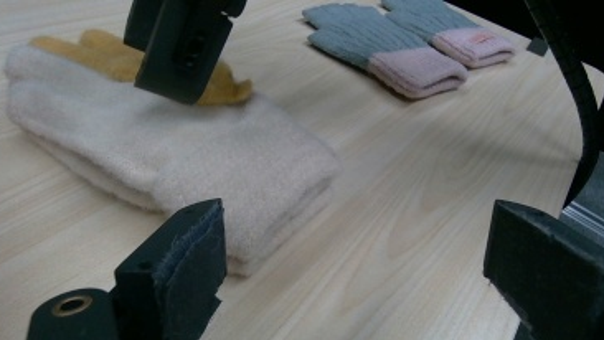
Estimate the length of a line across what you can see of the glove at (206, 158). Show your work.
Physical span: about 18.7 cm
Edge pixels: (26, 44), (305, 221)
Apparent span = sqrt((305 - 26)^2 + (221 - 44)^2) = 330 px
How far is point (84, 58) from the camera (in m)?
0.205
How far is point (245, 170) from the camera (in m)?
0.166
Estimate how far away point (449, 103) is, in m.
0.297
